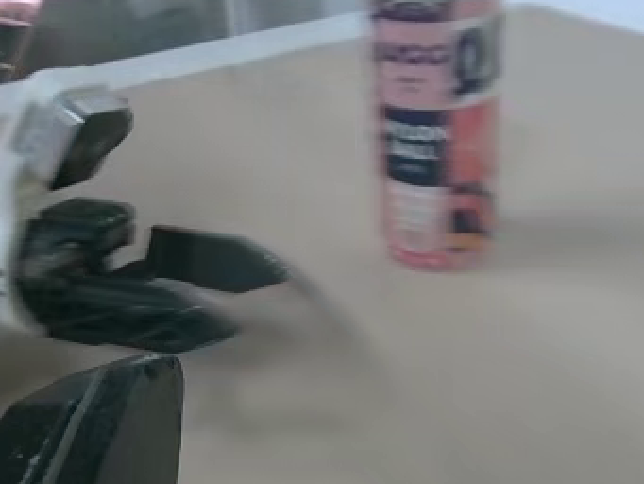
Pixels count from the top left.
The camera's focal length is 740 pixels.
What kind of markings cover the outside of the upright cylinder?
It has blurry printed lettering and graphics on blocks of pink, red, white and dark blue.
I need to know if the upright tube near 435,120 is closer than 8 inches to the camera. Write 1 for yes and 0 for no.
0
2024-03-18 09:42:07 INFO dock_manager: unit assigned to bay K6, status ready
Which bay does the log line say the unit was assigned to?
Bay K6
What's the depth to point 8,140, in inches? Round it.
12 inches
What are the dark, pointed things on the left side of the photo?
Robot gripper fingers
How much distance separates the camera from point 352,284, in inches? Round it.
16 inches
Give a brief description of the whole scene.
A blurry view shows a pink and red cylindrical container standing on a plain beige surface. Dark gripper fingers attached to a white device reach in from the left, and another dark piece is in the lower left corner.
If you measured straight from the upright tube near 435,120 to point 469,269 with a ruler, what would you get, in inches? Round it.
4 inches
